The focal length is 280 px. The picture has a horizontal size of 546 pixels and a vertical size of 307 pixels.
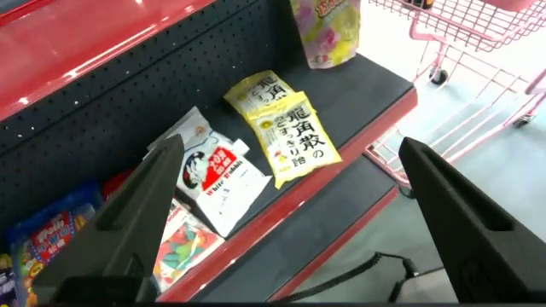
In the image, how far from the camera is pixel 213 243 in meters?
0.485

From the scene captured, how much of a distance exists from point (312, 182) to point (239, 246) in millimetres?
180

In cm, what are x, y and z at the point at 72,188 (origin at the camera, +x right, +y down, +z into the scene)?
(-41.0, 5.7, 56.8)

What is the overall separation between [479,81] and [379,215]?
2.477ft

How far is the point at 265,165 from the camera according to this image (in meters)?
0.547

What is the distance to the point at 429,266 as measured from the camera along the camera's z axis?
2.935 feet

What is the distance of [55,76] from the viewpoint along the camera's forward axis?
0.156 metres

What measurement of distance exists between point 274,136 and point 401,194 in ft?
2.169

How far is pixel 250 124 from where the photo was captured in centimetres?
60.1

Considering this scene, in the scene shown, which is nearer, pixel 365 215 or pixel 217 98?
pixel 217 98

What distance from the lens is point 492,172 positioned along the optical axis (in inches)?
39.81

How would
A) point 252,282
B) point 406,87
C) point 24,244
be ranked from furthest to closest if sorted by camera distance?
point 252,282
point 406,87
point 24,244

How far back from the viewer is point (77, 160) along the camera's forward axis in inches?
21.28

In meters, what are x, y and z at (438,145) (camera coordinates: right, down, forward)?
(0.628, -0.055, 1.070)

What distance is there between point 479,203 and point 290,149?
45.2 cm

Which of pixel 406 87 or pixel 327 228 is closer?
pixel 406 87

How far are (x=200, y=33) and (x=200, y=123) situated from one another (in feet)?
0.566

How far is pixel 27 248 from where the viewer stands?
1.638 ft

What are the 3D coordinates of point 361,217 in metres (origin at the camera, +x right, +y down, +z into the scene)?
(0.280, 0.187, 0.906)

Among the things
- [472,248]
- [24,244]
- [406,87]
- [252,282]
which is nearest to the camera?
[472,248]

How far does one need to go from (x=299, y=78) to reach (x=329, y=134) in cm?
17.9

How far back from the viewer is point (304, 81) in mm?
663
